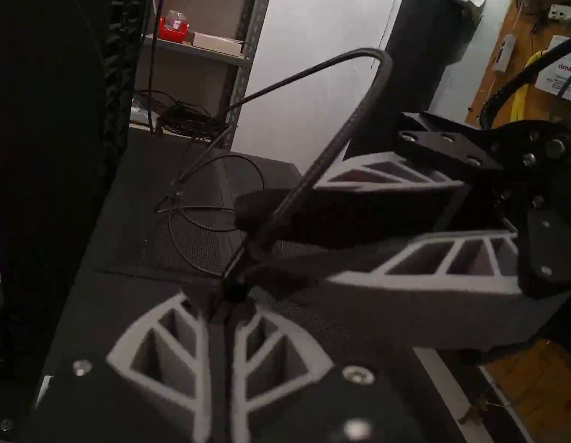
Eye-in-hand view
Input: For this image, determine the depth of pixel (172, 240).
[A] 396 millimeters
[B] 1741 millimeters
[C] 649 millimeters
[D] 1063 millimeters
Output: [A] 396 millimeters
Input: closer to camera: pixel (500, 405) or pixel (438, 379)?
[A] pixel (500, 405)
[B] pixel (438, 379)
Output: [A] pixel (500, 405)
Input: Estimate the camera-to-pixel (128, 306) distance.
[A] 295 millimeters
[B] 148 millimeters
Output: [A] 295 millimeters
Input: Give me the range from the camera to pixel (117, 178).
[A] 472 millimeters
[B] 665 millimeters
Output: [A] 472 millimeters
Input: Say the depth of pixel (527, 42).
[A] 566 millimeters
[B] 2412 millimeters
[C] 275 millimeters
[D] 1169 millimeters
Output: [D] 1169 millimeters
